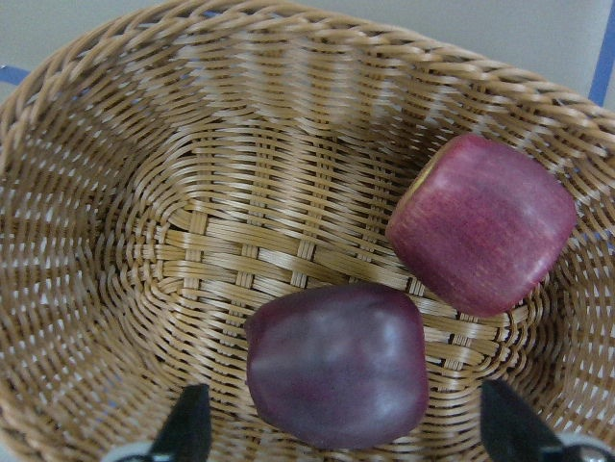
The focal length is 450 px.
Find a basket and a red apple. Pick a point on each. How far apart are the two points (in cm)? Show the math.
Basket: pixel (209, 159), depth ~ 24.8 cm
Red apple: pixel (481, 225), depth ~ 18.0 cm
Gap across the image ~ 13.0 cm
Depth gap = 24.8 - 18.0 = 6.8 cm
Straight-line distance = sqrt(gap across the image**2 + depth gap**2) = sqrt(13.0**2 + 6.8**2) = 14.7 cm
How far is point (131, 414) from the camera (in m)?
0.23
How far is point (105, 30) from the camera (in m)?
0.19
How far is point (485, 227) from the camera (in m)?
0.18
